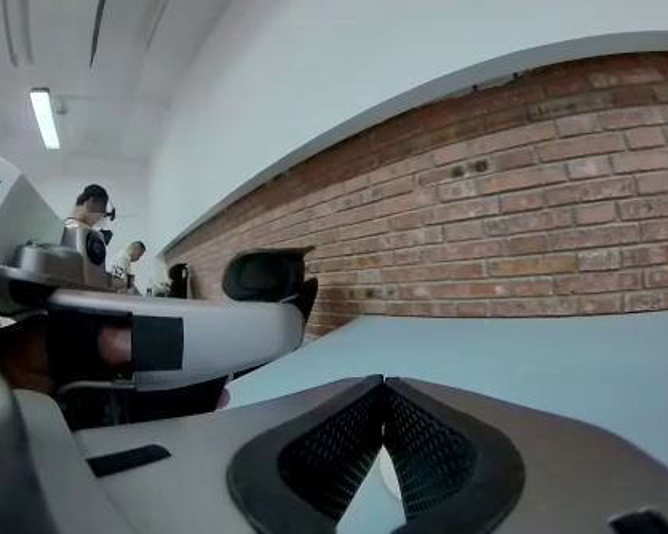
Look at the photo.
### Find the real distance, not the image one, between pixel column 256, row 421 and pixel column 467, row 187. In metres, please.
0.698

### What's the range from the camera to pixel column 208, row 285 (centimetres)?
214.0

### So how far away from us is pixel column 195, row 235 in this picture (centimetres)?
225.0

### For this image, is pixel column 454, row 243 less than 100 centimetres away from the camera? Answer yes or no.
yes

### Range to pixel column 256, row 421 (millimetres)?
74

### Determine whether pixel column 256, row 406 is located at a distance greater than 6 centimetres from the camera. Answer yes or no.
yes

